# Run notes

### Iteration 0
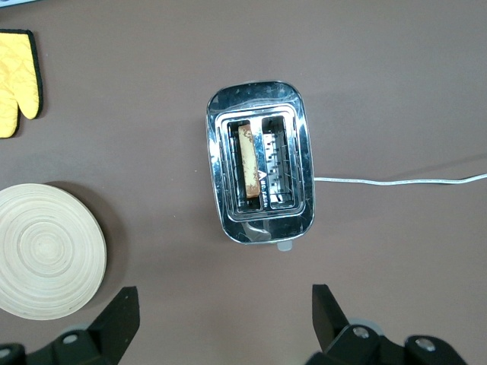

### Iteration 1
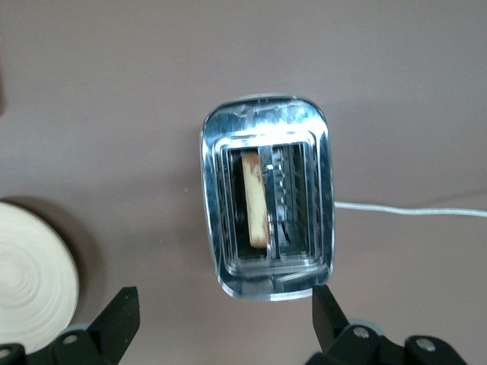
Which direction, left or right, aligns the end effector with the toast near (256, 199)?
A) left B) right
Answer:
B
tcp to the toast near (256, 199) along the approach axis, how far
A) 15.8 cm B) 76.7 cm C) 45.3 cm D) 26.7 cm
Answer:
A
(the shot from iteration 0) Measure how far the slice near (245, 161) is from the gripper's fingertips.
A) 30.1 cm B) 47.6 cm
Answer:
A
